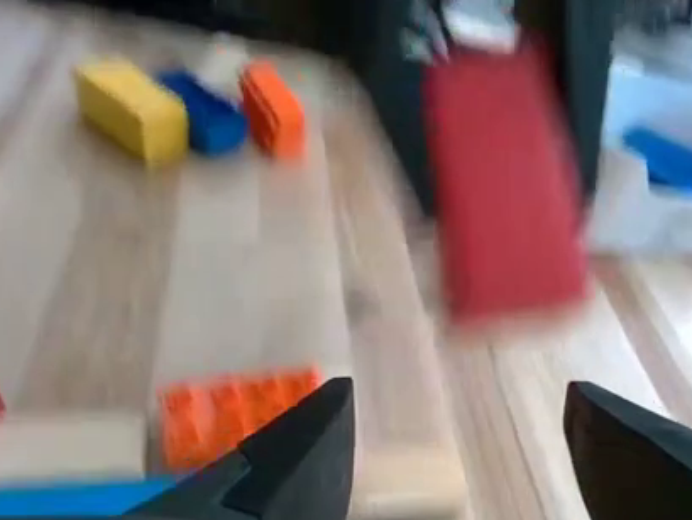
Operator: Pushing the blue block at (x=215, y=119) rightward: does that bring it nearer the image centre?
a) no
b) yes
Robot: b
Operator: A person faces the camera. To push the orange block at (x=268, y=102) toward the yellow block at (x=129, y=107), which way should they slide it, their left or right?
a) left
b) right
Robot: b
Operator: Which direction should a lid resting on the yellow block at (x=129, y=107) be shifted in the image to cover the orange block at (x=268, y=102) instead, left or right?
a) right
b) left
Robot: a
